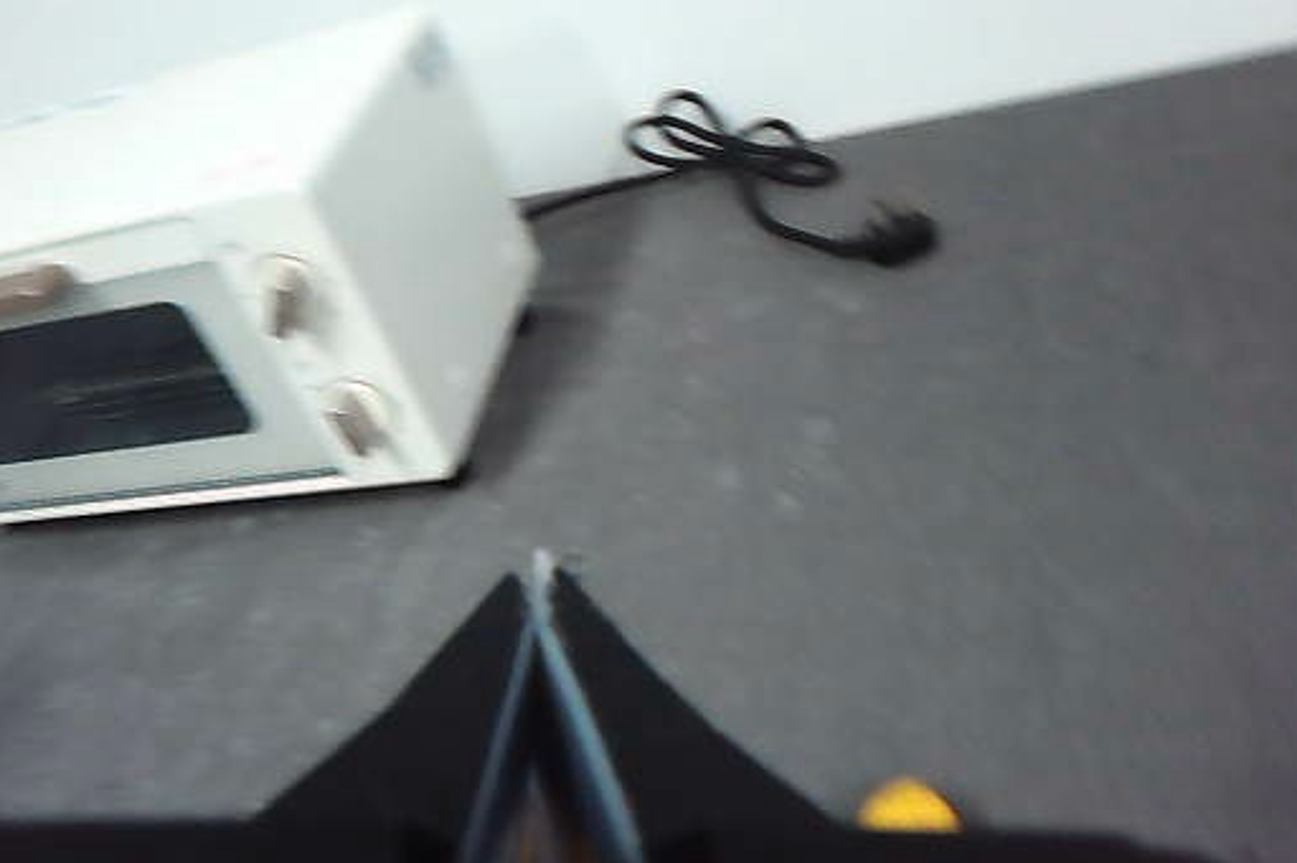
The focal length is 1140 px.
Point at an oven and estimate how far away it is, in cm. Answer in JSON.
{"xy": [168, 283], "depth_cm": 54.9}
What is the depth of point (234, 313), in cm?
55.2
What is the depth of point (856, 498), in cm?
52.2
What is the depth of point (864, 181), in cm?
73.6
